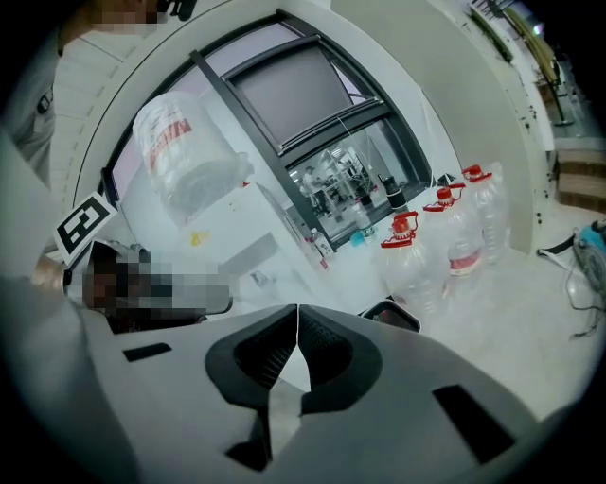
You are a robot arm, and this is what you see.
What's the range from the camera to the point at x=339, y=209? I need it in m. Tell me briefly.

Approximately 1.104 metres.

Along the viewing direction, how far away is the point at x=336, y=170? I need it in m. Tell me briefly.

Maybe 1.037 metres.

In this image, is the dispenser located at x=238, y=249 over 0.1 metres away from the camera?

Yes.

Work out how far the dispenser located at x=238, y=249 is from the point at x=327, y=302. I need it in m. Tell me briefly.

Roughly 0.217 metres in a straight line.

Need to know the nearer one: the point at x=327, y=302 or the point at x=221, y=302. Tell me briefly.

Going with the point at x=221, y=302.

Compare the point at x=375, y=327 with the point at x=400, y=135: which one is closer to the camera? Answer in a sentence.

The closer one is the point at x=375, y=327.

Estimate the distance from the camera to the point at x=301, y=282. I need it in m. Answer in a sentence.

That's 0.293 metres.

